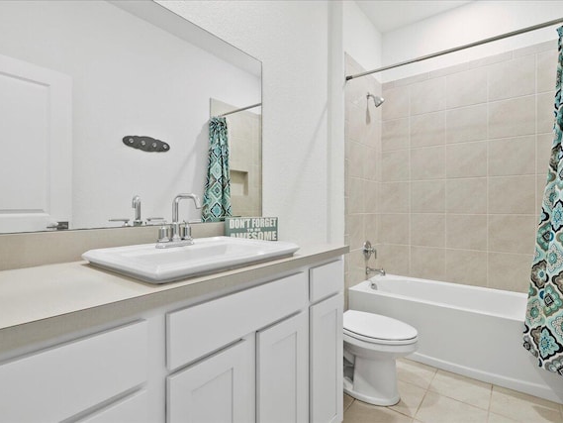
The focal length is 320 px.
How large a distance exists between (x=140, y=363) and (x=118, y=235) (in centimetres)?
61

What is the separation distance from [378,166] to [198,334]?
2.53 metres

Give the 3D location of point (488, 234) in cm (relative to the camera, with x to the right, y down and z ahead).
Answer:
(161, 18, 250)

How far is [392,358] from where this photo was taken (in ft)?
5.67

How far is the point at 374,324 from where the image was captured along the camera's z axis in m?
1.95

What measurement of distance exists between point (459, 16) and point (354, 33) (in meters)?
0.89

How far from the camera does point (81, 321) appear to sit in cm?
58

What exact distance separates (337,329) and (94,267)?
3.30 ft

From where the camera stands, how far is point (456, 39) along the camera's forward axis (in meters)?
2.65

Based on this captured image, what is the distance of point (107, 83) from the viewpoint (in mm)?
1145

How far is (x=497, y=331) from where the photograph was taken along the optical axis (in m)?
1.95

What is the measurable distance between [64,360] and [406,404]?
1820 millimetres

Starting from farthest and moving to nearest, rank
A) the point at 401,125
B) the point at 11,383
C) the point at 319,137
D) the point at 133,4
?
the point at 401,125 → the point at 319,137 → the point at 133,4 → the point at 11,383

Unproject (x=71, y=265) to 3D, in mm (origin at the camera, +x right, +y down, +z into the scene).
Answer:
(-629, 163, 960)

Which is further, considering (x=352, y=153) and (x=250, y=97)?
(x=352, y=153)

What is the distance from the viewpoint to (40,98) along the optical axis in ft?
3.22

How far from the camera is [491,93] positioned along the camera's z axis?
98.0 inches

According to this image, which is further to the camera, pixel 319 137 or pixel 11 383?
pixel 319 137

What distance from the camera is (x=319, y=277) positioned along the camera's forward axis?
1296 mm

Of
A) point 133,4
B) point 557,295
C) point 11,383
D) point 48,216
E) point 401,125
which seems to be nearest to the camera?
point 11,383

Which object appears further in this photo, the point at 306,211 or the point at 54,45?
the point at 306,211

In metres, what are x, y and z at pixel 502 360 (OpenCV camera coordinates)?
(1.33, 0.89, 1.93)

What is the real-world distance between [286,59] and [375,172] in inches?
54.9
